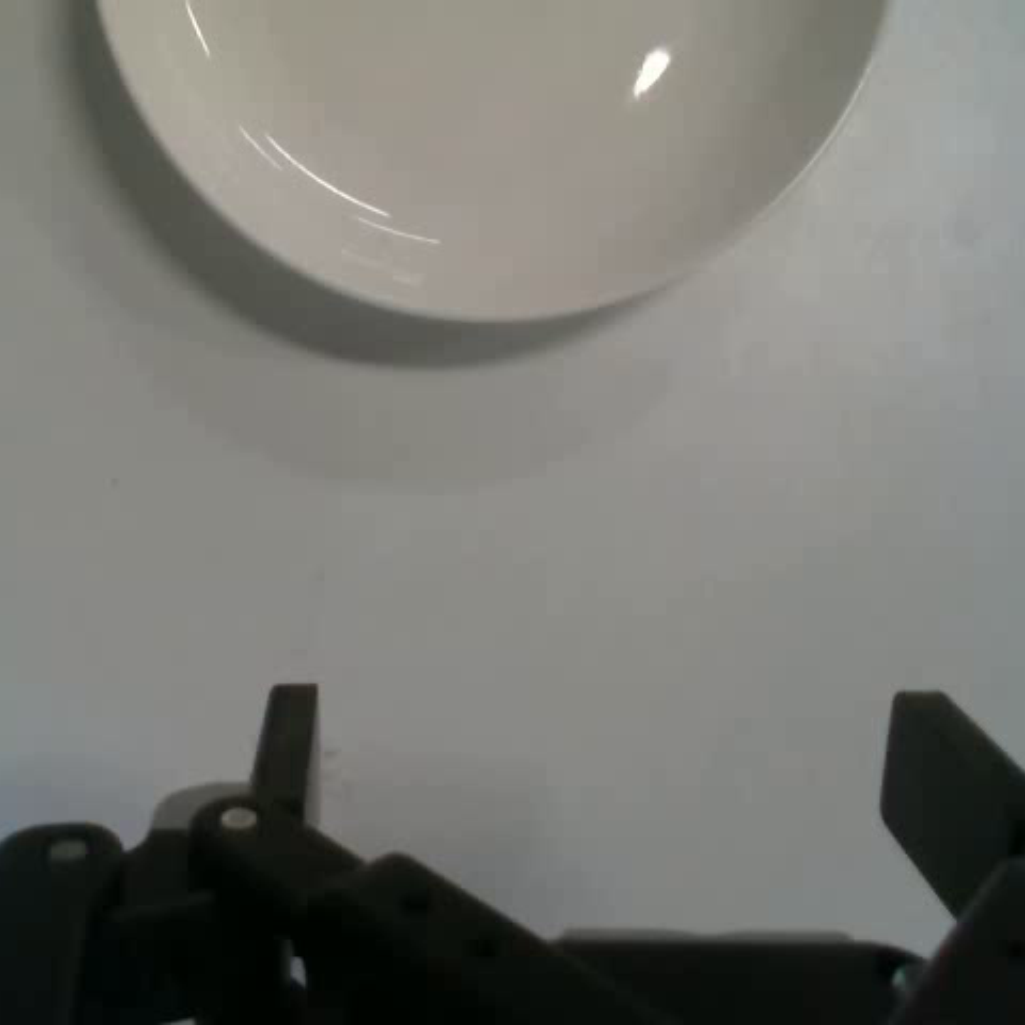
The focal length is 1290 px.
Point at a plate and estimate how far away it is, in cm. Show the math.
Location: (447, 159)
Edges: (174, 160), (812, 160)
Size in the image = 812 - 174 = 638 px
True size ≈ 14.1 cm
Depth = focal length * true size / size in the image = 1290 * 14.1 / 638 = 28.5 cm
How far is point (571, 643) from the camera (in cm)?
31.6
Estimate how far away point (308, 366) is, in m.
0.31
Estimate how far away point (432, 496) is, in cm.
31.5
